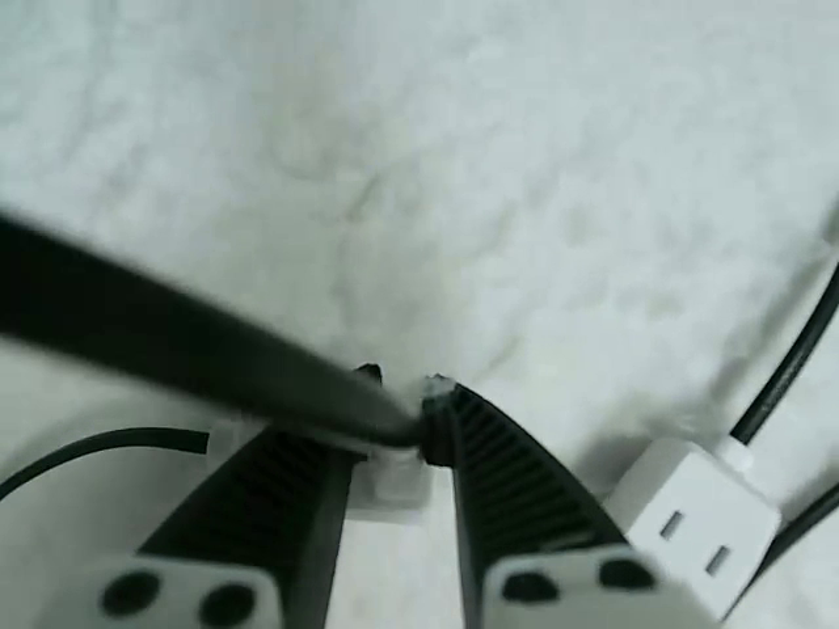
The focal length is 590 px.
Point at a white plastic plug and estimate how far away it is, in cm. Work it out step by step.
Position in the image: (683, 505)
Edge pixels: (642, 456), (760, 560)
Apparent size = √((760 - 642)² + (560 - 456)²) = 157 px
Actual size ≈ 3.4 cm
Depth = focal length × actual size / apparent size = 590 × 3.4 / 157 = 12.8 cm
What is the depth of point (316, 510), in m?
0.092
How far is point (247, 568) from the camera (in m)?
0.079
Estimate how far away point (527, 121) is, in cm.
14.7
